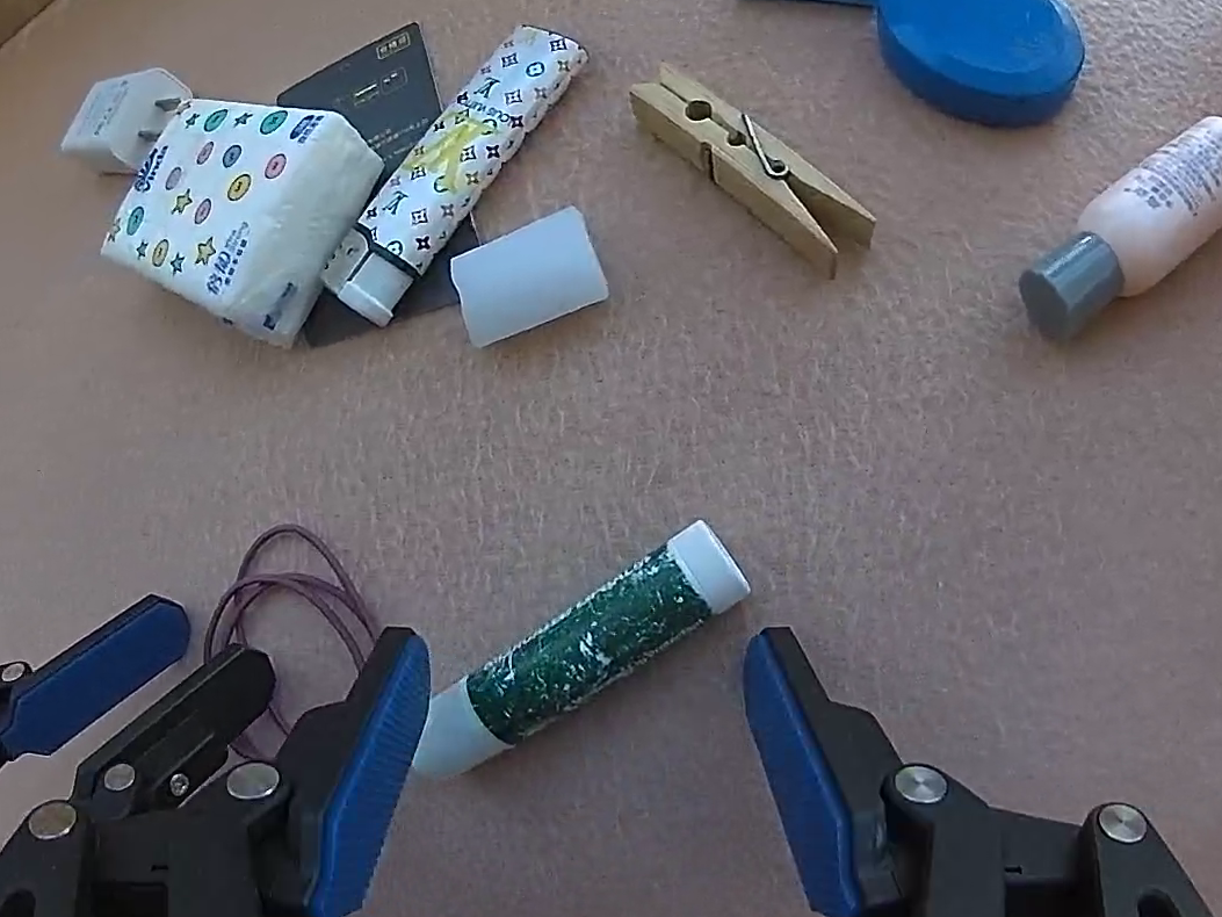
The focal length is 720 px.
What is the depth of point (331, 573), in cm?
16.8
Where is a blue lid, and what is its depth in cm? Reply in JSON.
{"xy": [981, 36], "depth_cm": 12.8}
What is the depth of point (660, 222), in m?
0.16
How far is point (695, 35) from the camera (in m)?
0.16
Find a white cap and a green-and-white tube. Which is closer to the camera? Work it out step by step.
White cap: pixel (528, 280), depth ≈ 15.2 cm
Green-and-white tube: pixel (592, 651), depth ≈ 12.9 cm
Depths: 12.9 < 15.2
Answer: green-and-white tube
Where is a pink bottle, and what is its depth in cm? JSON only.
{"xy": [1149, 216], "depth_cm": 10.7}
